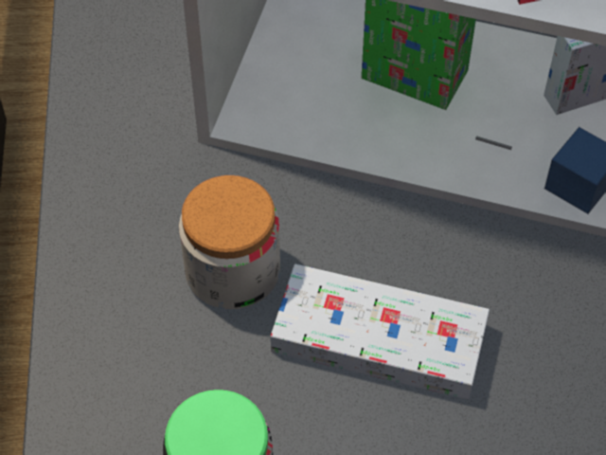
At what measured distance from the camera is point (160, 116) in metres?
1.320

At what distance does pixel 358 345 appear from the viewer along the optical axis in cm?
114.3

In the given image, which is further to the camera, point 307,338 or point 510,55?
point 510,55

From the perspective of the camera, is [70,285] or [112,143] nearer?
[70,285]

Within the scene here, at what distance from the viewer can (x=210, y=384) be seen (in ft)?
3.783

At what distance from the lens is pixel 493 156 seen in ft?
4.185

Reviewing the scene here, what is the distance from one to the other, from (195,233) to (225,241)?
0.027 m

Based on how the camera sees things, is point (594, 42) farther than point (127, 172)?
No

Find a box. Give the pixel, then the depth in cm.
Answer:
[380, 331], 115.0 cm

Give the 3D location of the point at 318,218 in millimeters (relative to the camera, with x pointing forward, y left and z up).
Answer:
(1251, -15, 8)

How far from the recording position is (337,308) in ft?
3.817

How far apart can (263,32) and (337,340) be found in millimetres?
376

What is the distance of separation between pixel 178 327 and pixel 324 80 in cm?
30.7

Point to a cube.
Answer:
(579,171)

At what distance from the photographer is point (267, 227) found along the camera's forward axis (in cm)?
112.9

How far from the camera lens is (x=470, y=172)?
4.149ft

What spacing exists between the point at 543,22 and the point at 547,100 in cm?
28.0

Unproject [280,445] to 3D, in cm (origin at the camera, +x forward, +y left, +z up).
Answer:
(112.1, 1.9, -18.4)

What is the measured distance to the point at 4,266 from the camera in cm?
211.3
